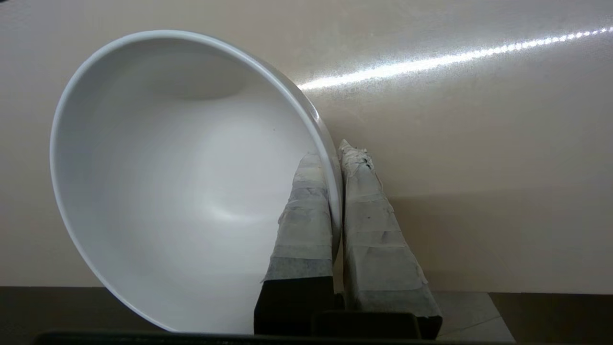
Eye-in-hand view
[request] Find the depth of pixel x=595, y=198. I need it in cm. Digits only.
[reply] 17.2
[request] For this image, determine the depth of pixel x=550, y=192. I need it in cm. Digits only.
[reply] 17.6
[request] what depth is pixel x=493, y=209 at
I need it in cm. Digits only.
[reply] 18.5
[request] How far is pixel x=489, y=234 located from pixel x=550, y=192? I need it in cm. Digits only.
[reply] 4.1
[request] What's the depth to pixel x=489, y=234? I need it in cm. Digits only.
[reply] 18.8
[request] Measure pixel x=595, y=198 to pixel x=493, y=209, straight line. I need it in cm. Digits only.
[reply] 5.2
